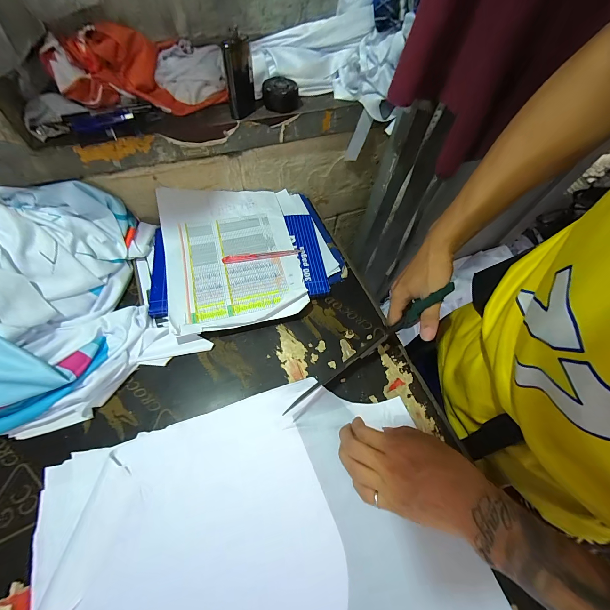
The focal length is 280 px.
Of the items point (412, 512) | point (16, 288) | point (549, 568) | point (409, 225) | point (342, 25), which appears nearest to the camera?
point (549, 568)

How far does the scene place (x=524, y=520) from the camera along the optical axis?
0.778 feet

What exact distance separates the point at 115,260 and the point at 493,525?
1.916ft

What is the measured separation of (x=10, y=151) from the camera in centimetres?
34.9

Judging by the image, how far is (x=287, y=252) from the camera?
0.485 metres

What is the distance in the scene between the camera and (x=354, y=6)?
0.428 metres

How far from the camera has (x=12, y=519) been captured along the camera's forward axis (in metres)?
0.312

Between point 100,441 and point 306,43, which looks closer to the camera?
point 100,441

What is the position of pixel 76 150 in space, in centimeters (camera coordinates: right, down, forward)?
(-31.1, -21.0, 37.5)

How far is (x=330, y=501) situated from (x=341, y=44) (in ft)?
2.218

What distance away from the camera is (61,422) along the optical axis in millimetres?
359

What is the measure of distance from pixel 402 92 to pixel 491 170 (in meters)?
0.179

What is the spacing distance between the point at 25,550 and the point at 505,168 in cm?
67.7

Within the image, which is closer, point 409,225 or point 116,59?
point 116,59

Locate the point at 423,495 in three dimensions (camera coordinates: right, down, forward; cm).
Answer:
(11.9, 19.2, 27.7)

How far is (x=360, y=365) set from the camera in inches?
16.56

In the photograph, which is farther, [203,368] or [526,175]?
[203,368]

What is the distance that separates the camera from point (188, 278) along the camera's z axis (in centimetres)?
44.9

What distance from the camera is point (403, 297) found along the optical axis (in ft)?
1.332

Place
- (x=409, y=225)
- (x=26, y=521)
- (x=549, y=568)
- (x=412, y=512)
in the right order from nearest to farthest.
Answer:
(x=549, y=568) → (x=412, y=512) → (x=26, y=521) → (x=409, y=225)

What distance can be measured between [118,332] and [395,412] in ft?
1.346

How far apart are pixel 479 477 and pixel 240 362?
318 millimetres

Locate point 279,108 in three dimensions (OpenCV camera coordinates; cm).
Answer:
(-4.0, -31.5, 44.0)
